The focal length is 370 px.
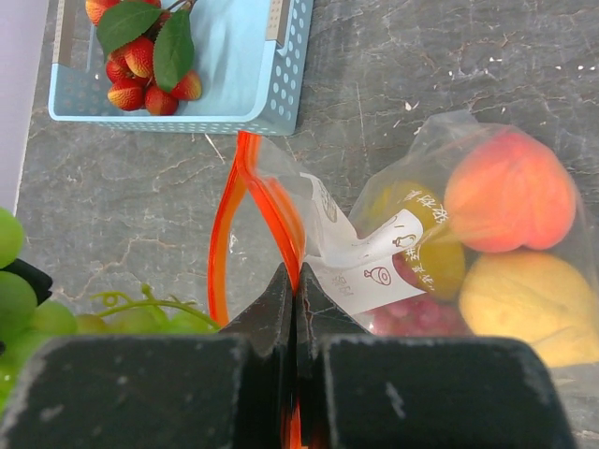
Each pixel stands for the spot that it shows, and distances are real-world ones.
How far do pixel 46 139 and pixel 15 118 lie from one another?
3.90 inches

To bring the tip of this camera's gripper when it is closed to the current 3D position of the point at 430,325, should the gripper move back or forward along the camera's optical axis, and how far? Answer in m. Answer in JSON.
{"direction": "forward", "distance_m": 0.121}

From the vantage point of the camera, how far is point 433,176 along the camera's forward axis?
0.965 feet

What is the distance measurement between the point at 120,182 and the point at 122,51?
0.561 feet

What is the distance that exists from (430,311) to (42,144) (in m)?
0.60

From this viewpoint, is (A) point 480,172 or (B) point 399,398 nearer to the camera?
(B) point 399,398

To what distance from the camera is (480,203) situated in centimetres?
23.8

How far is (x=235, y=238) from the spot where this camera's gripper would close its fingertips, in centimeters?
25.6

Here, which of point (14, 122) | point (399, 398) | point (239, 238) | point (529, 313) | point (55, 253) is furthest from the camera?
point (14, 122)

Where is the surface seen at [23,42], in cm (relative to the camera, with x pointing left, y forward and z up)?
(45.1, 59.3, 30.0)

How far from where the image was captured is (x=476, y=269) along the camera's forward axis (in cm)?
24.5

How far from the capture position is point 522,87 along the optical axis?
11.14 inches

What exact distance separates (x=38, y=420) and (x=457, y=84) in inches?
13.45

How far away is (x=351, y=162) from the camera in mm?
342

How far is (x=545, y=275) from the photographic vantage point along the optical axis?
0.763 ft

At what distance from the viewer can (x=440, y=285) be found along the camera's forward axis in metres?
0.26

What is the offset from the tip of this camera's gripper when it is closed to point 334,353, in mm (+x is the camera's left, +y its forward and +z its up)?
(-5, -115, 5)

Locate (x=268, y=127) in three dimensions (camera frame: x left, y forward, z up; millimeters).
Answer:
(28, 334, 90)

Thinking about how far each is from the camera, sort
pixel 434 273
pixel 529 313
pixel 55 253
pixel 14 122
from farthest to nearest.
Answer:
pixel 14 122 → pixel 55 253 → pixel 434 273 → pixel 529 313

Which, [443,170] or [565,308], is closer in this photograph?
[565,308]

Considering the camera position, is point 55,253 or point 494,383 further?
point 55,253

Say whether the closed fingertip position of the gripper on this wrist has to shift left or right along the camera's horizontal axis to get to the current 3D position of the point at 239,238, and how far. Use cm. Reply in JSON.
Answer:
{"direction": "left", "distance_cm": 6.3}

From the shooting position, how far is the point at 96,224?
0.50 m

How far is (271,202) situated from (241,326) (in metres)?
0.06

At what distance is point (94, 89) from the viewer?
446mm

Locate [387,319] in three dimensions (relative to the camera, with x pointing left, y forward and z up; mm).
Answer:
(-66, 273, -70)

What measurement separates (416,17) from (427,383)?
0.36 meters
